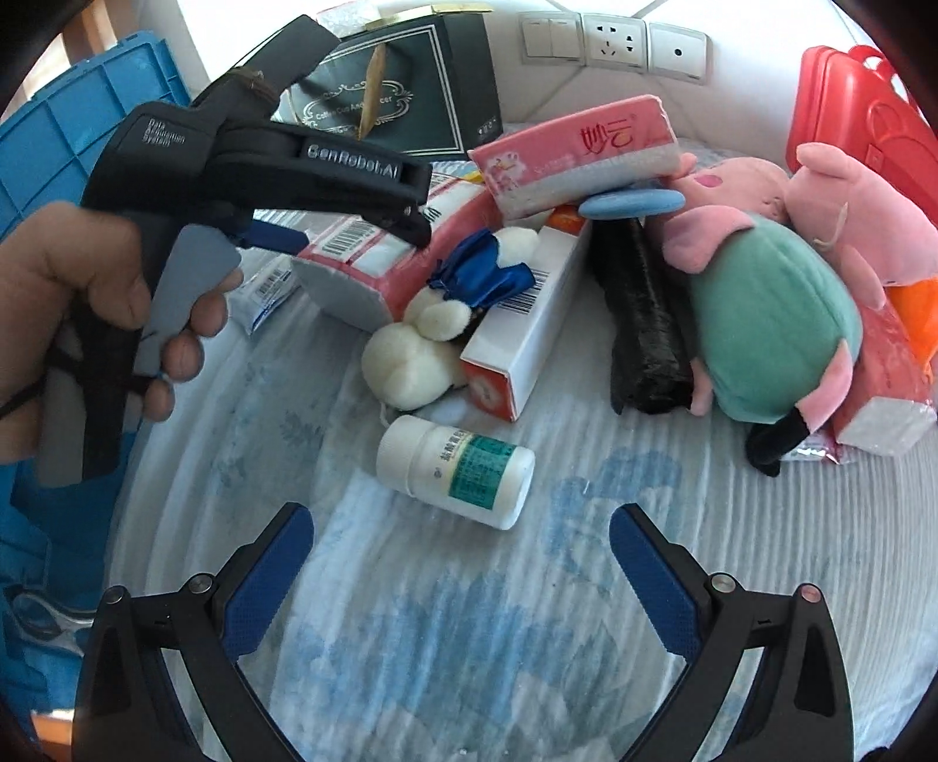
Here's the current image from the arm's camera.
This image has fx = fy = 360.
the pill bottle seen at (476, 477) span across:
32 millimetres.
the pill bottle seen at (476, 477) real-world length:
63 millimetres.
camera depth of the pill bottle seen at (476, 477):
131 millimetres.
